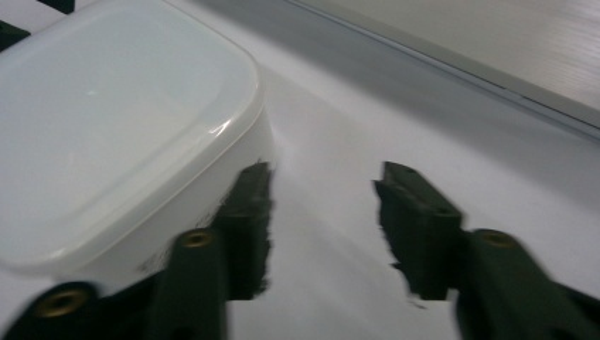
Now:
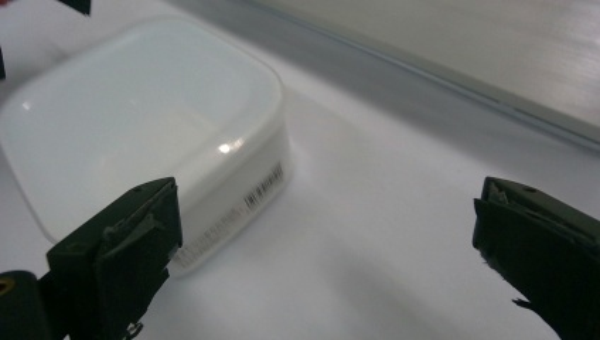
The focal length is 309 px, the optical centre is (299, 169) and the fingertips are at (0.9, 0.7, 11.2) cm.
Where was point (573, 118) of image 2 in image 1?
[584, 106]
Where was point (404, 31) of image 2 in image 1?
[403, 10]
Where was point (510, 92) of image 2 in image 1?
[517, 78]
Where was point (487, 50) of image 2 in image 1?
[493, 30]
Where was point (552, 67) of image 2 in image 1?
[564, 48]
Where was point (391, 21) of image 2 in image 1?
[389, 0]
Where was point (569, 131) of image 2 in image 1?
[579, 120]
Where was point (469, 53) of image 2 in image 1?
[473, 33]
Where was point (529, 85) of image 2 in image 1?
[538, 70]
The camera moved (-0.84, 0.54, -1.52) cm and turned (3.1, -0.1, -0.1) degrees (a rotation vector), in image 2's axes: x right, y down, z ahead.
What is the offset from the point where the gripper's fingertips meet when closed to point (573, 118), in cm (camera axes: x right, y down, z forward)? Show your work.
Match in image 1: (584, 106)
Lens distortion: small
Corrected for the turn = (584, 106) rotated by (-3.1, 0.1, 0.1) degrees = (582, 124)
Disparity in x = 582 - 573 = 9 px, too small to triangulate
Depth ~ 17.0 cm
Right of the camera ~ 15.3 cm
Down from the camera ~ -2.9 cm
From the fingertips = (right, down, depth) - fingertips = (15.3, -2.9, 17.0) - (0.9, 0.7, 11.2) = (14.4, -3.6, 5.8) cm
Between the fingers? no
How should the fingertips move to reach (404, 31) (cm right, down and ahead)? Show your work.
Match in image 1: (403, 10)
Lens distortion: small
Corrected for the turn = (403, 10) rotated by (-3.1, 0.1, 0.1) degrees = (401, 31)
Disparity in x = 401 - 404 = -3 px, too small to triangulate
Depth ~ 22.8 cm
Right of the camera = (x - centre x) * depth / focal length = (404 - 299) * 22.8 / 309 = 7.7 cm
Down from the camera = (y - centre y) * depth / focal length = (31 - 169) * 22.8 / 309 = -10.2 cm
From the fingertips = (right, down, depth) - fingertips = (7.7, -10.2, 22.8) - (0.9, 0.7, 11.2) = (6.8, -10.9, 11.6) cm
Between the fingers? no
